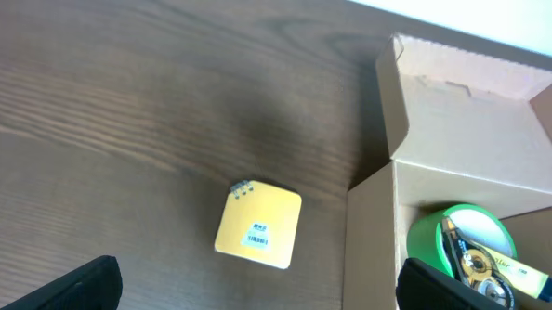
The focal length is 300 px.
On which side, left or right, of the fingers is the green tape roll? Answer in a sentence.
From the hand's current position, the green tape roll is to the right.
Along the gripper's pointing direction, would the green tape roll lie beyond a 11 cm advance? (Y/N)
Y
